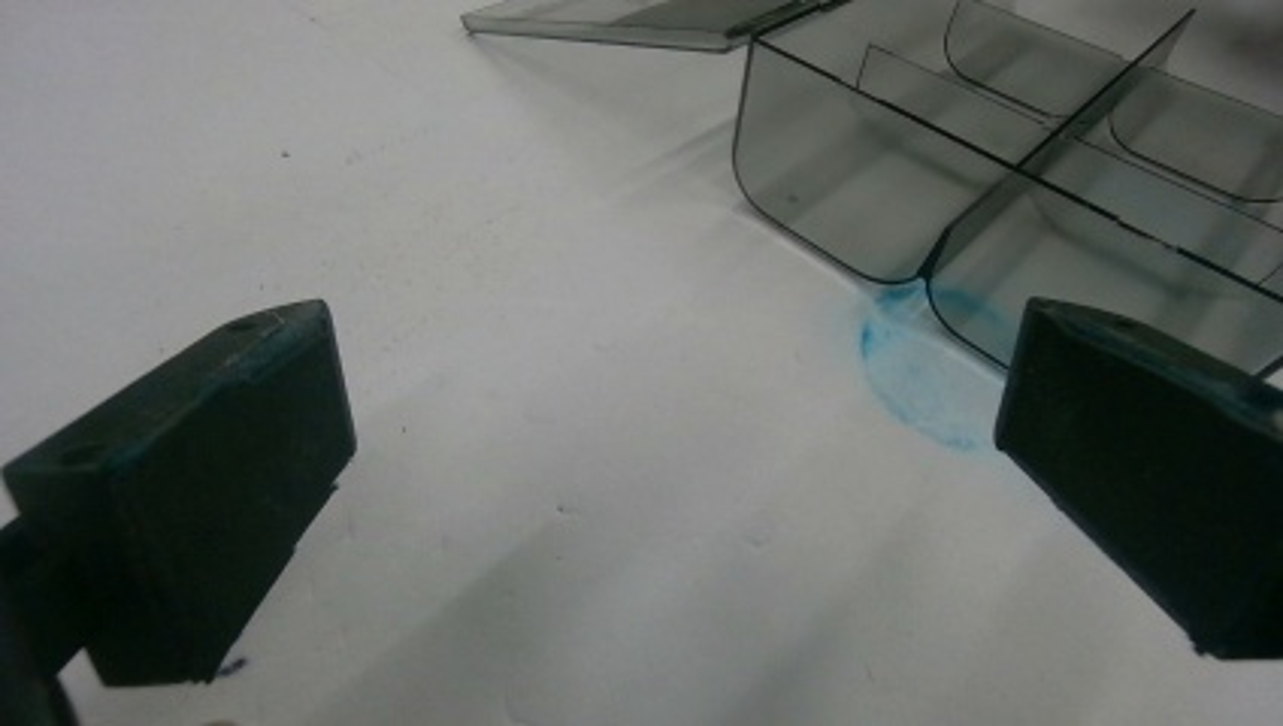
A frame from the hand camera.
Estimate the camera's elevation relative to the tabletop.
4.6 inches

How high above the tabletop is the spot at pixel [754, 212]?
0.0 inches

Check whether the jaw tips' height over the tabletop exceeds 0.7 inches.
yes

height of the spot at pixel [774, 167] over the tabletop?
0.7 inches

